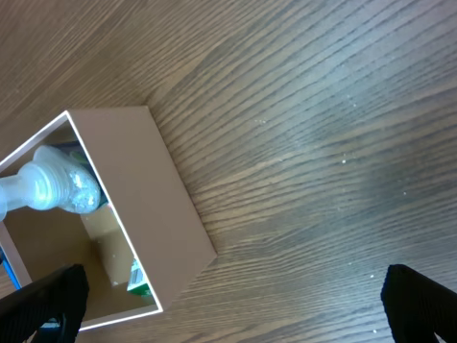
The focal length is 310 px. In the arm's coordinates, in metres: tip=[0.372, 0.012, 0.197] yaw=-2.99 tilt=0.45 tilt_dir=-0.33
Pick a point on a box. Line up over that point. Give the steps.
Box: pixel (144, 228)
Spot straight below the gripper: (321, 160)
Offset right in the image ≈ -0.136 m
Offset up in the image ≈ -0.058 m
Image right, in the arm's axes = (cos(yaw), sin(yaw)) = (cos(-2.99), sin(-2.99)) = (-0.989, -0.151)
Image up, in the arm's axes = (-sin(yaw), cos(yaw)) = (0.151, -0.989)
Move = offset right × image right + offset up × image up = -0.136 × (-0.989, -0.151) + (-0.058) × (0.151, -0.989) = (0.126, 0.078) m
Goal = tip + move = (0.372, 0.012) + (0.126, 0.078) = (0.498, 0.090) m
Length of the move = √(0.126² + 0.078²) = 0.148 m
Lined up to begin with (within 0.02 m)? 0.148 ≥ 0.02, so no
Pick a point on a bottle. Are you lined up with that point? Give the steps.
Bottle: pixel (53, 183)
Spot straight below the gripper: (321, 160)
Offset right in the image ≈ -0.198 m
Offset up in the image ≈ -0.015 m
Image right, in the arm's axes = (cos(yaw), sin(yaw)) = (cos(-2.99), sin(-2.99)) = (-0.989, -0.151)
Image up, in the arm's axes = (-sin(yaw), cos(yaw)) = (0.151, -0.989)
Move = offset right × image right + offset up × image up = -0.198 × (-0.989, -0.151) + (-0.015) × (0.151, -0.989) = (0.194, 0.045) m
Goal = tip + move = (0.372, 0.012) + (0.194, 0.045) = (0.566, 0.057) m
Length of the move = √(0.194² + 0.045²) = 0.199 m
Lined up (within 0.02 m)? 0.199 ≥ 0.02, so no
